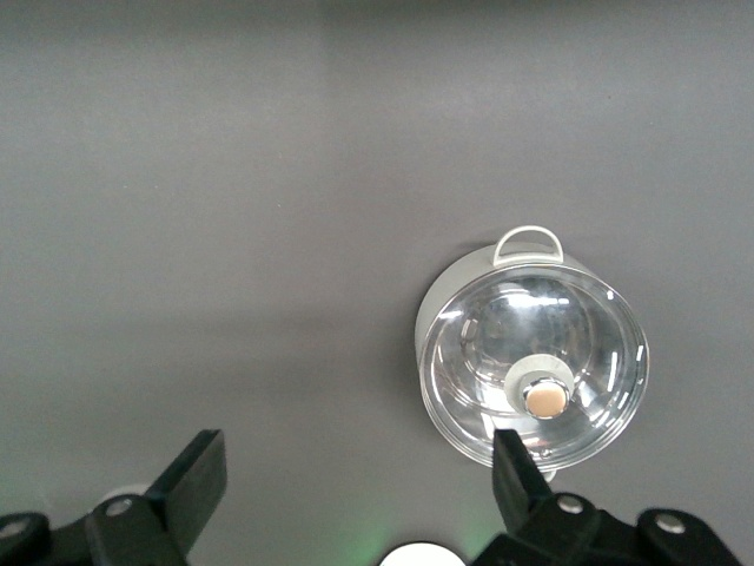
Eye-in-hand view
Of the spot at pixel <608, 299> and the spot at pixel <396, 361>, the spot at pixel <608, 299> is higher.
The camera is 23.1 in above the table.
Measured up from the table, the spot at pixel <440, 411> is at 5.1 in.
